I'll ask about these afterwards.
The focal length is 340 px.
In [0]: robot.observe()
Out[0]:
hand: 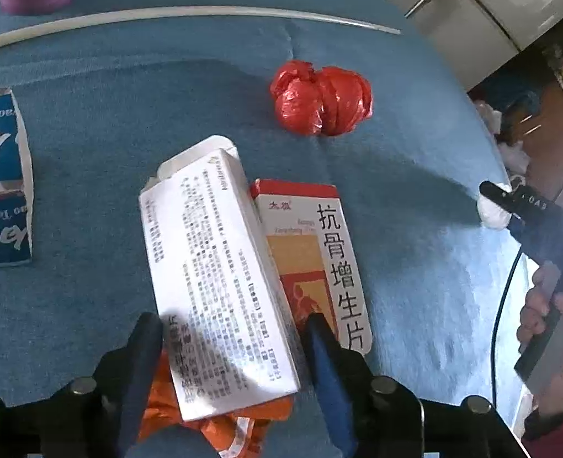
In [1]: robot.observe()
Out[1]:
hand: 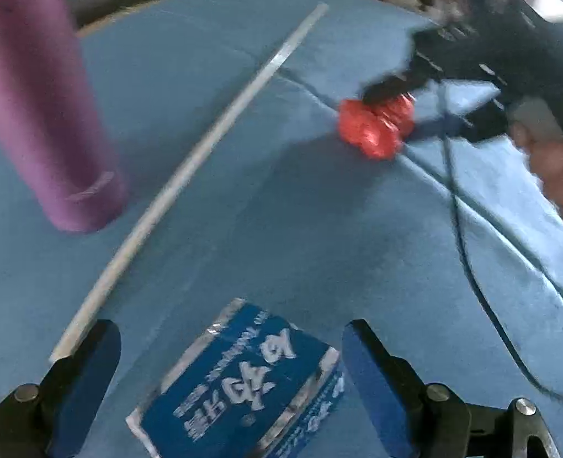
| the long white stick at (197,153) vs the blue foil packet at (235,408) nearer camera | blue foil packet |
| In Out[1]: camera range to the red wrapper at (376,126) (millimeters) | 236 |
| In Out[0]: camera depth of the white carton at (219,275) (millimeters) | 116 |
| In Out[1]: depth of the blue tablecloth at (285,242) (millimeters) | 214 |
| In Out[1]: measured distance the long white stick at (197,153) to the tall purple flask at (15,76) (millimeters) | 153 |
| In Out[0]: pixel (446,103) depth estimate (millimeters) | 415 |
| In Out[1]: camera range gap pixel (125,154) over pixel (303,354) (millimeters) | 97 |
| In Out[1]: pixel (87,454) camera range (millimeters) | 127 |
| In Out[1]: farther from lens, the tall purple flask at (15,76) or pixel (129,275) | pixel (129,275) |
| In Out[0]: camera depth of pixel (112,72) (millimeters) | 169 |
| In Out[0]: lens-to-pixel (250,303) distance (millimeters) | 110 |
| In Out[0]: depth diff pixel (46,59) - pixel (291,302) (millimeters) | 20 |
